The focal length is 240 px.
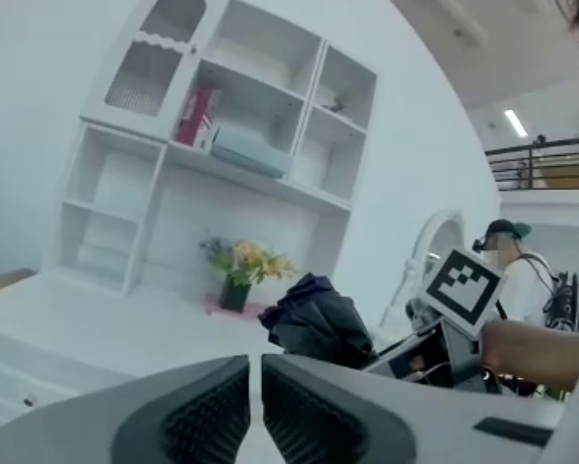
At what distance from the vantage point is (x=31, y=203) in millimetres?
653

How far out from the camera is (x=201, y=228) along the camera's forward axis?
939 millimetres

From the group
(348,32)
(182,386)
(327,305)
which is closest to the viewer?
(182,386)

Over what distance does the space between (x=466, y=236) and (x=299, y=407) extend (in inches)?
80.73

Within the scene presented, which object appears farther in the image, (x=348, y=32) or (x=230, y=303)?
(x=348, y=32)

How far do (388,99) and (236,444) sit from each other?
1.604 metres

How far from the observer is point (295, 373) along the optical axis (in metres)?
0.086

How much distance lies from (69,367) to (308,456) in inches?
19.46

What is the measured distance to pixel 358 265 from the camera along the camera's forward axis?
127.1 cm

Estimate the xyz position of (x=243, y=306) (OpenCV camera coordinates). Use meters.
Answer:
(-0.168, 0.281, 0.860)

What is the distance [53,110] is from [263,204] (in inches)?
39.94

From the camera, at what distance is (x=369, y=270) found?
4.300 feet

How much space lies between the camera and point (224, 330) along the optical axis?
68.8 centimetres

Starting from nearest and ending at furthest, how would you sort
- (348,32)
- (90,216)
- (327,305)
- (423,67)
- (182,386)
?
(182,386) < (327,305) < (90,216) < (348,32) < (423,67)

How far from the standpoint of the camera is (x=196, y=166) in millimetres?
873

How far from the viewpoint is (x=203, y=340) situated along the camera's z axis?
0.582 metres

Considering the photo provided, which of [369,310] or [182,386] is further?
[369,310]

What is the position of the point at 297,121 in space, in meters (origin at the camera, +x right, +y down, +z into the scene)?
(0.036, -0.400, 0.842)

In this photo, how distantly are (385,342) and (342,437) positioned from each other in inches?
53.50

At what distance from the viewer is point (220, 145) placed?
660mm

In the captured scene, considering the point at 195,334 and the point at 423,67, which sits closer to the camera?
the point at 195,334

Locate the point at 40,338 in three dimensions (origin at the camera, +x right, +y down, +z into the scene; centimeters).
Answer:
(-46.8, 20.6, 28.9)

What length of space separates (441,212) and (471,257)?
1.570 meters
